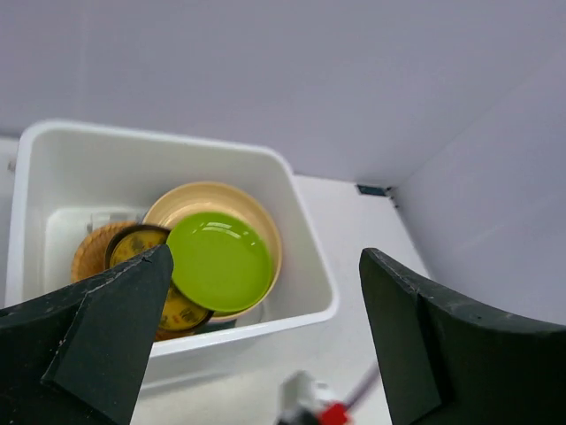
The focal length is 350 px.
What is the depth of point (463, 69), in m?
0.672
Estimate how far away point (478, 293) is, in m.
0.801
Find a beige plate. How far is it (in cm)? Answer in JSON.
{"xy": [187, 199], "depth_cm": 51.0}
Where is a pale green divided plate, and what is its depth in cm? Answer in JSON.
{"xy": [223, 270], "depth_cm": 46.2}
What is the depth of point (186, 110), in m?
0.583
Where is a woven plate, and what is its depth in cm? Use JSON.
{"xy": [89, 256], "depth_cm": 40.5}
